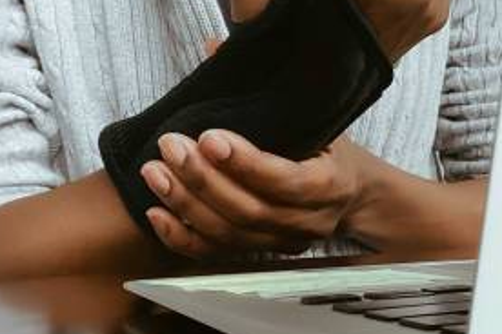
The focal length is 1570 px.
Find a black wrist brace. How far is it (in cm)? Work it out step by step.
Location: (264, 78)
Opposite edges: (111, 180), (362, 17)
Span in the image = √((362 - 111)² + (180 - 17)²) = 299 px
Real span ≈ 17.0 cm
Distance = focal length · real span / span in the image = 1570 · 17.0 / 299 = 89.3 cm
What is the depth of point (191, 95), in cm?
94.0
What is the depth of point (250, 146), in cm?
93.1
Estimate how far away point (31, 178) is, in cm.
122.3
